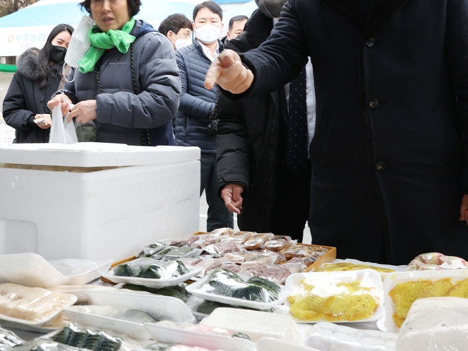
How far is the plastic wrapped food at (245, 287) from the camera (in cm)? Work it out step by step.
Edges: (208, 279), (279, 291)
True size ≈ 15.4 cm
Size in the image = √((279 - 208)² + (291 - 279)²) = 72 px
Focal length ≈ 610 px
Depth = focal length · true size / size in the image = 610 · 15.4 / 72 = 130.5 cm
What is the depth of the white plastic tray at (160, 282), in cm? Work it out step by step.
Edges: (102, 276), (201, 270)
True size ≈ 21.9 cm
Size in the image = √((201 - 102)² + (276 - 270)²) = 99 px
Depth = focal length · true size / size in the image = 610 · 21.9 / 99 = 134.9 cm
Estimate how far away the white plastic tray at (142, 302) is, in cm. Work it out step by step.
Edges: (87, 295), (190, 312)
True size ≈ 20.5 cm
Size in the image = √((190 - 87)² + (312 - 295)²) = 104 px
Depth = focal length · true size / size in the image = 610 · 20.5 / 104 = 120.2 cm
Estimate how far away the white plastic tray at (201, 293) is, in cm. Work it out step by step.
Edges: (187, 285), (286, 300)
True size ≈ 20.8 cm
Size in the image = √((286 - 187)² + (300 - 285)²) = 100 px
Depth = focal length · true size / size in the image = 610 · 20.8 / 100 = 126.9 cm
